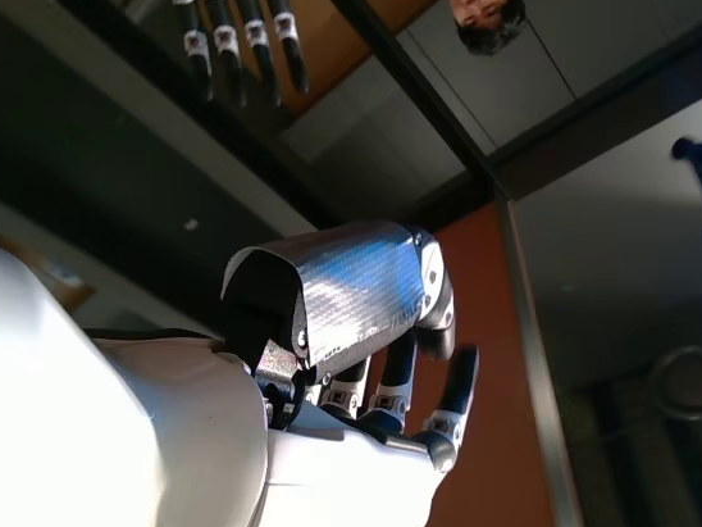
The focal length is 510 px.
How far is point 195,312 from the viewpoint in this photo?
347.3 cm

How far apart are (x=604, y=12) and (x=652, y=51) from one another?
28.7 cm

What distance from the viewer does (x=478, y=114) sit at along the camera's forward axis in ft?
7.939

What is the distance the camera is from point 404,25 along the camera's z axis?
2.237 m

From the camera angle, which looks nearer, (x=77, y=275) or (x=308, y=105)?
(x=308, y=105)

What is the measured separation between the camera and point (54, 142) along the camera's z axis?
2606 mm

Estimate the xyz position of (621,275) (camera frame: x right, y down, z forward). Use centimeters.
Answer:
(138.1, 5.8, 249.0)

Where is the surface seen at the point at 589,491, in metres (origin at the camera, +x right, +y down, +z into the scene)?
(1.443, 1.379, 2.920)

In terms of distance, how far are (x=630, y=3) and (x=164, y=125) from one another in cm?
208.2

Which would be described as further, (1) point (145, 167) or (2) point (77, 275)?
(2) point (77, 275)

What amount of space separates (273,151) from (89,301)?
3623mm

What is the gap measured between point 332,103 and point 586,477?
8.679 feet

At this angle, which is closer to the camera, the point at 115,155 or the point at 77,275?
the point at 115,155

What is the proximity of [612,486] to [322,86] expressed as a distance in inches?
110.80

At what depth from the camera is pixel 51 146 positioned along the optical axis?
8.625ft

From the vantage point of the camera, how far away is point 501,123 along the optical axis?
243.0cm

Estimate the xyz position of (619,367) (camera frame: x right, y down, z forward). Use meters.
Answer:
(1.666, 0.644, 3.016)

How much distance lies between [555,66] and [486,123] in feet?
1.300

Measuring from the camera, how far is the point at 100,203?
2.851 meters

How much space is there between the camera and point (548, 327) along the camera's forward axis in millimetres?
2864

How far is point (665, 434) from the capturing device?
9.069ft
